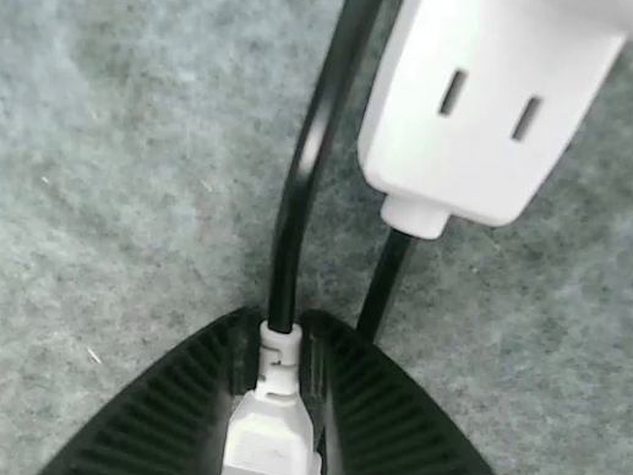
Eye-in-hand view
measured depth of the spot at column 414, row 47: 82 mm.
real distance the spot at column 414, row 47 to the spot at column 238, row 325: 63 mm.
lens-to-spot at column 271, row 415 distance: 116 mm.
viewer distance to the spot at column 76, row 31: 97 mm.
